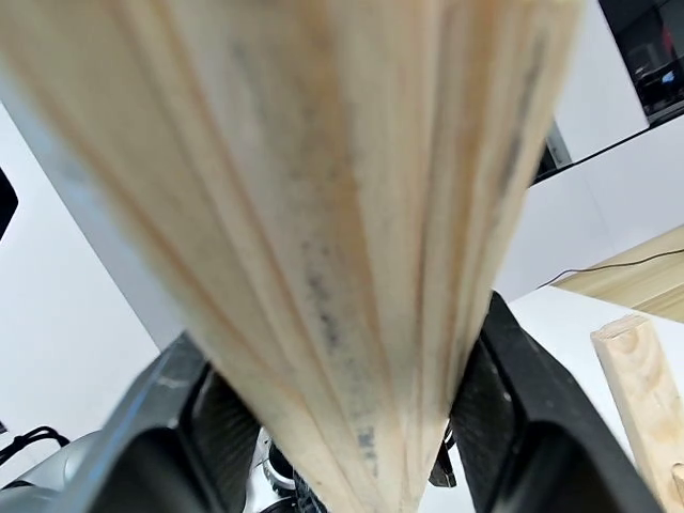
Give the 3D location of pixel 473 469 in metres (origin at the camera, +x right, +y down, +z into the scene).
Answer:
(0.026, 0.042, 0.067)

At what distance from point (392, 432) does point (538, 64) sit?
0.219 feet

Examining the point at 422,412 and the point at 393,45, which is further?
the point at 422,412

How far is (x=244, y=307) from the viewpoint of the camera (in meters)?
0.05

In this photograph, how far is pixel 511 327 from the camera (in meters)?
0.06

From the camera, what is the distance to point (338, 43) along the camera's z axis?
0.122 feet

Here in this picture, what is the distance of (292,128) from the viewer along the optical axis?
41 mm

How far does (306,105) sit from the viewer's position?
4.0 centimetres

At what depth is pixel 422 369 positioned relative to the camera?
0.199ft

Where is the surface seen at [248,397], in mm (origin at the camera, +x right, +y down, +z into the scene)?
(-19, 25, 63)

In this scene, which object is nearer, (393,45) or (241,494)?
(393,45)

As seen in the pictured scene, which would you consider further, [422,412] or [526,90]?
[422,412]

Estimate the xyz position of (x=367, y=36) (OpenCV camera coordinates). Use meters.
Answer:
(0.002, -0.026, 0.037)

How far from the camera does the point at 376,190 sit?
0.04 m

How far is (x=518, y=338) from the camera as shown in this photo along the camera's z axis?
62 mm

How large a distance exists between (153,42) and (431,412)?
0.247 feet

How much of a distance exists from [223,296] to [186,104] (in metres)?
0.03

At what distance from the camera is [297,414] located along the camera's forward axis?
0.06 metres

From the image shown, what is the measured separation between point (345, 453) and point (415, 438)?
0.01 metres
